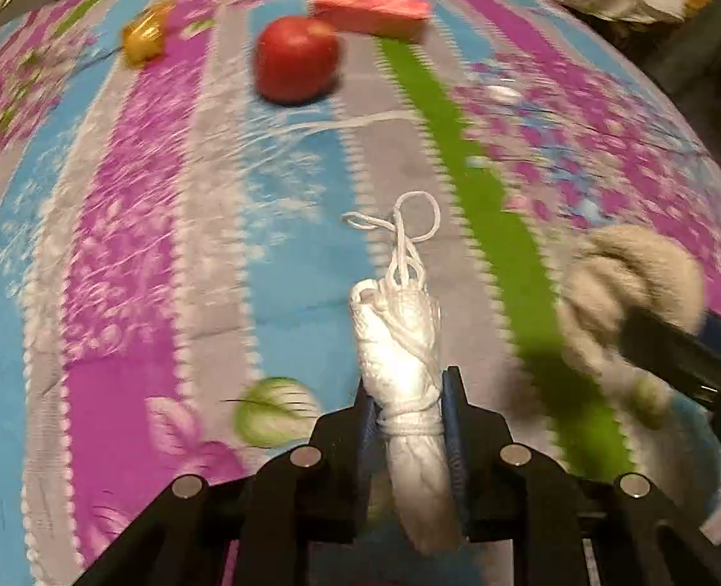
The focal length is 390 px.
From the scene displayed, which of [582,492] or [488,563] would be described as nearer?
[582,492]

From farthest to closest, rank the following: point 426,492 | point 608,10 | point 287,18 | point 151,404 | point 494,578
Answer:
point 608,10 → point 287,18 → point 151,404 → point 494,578 → point 426,492

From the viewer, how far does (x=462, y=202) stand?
0.25 metres

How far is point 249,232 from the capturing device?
21.9cm

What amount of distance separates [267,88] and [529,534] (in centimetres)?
32.0

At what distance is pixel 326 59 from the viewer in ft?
0.87

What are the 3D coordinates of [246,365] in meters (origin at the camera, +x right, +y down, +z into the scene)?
(-0.057, 0.035, 0.185)

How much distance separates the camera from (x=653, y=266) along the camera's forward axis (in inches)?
3.90

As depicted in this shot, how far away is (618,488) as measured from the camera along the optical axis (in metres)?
0.06

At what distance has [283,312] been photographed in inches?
7.87

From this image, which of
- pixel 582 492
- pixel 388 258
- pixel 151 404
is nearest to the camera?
pixel 582 492

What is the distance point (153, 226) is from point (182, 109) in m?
0.13

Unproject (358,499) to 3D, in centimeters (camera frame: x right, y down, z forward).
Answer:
(-0.2, 4.3, 7.4)

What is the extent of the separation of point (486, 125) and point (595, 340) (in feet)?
0.79

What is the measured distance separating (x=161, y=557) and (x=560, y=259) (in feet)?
0.84

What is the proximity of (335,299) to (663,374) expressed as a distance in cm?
15.7

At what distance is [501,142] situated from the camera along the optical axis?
0.928 ft

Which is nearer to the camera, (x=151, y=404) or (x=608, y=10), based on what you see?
(x=151, y=404)

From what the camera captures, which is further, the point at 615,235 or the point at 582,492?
the point at 615,235

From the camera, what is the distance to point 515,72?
348mm

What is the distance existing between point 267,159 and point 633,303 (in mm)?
229

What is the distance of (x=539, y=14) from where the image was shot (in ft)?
1.55

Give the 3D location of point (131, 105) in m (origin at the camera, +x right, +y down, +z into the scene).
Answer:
(-0.210, -0.162, 0.275)
